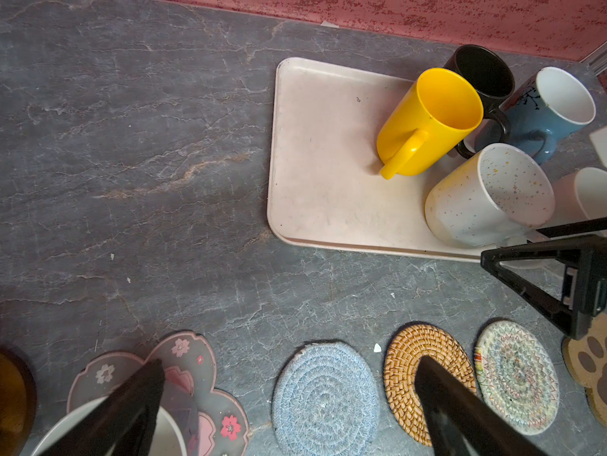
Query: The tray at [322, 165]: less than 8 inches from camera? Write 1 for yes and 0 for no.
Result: 0
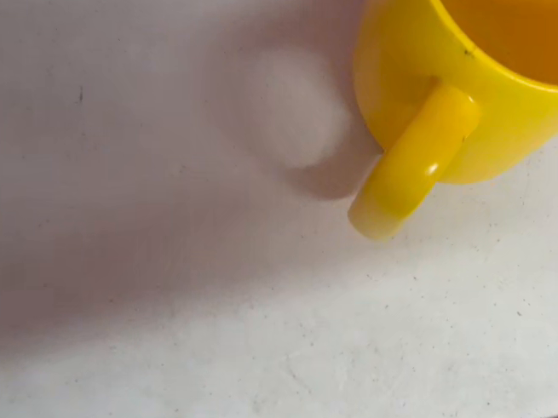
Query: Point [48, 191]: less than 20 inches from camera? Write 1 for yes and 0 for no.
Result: 1
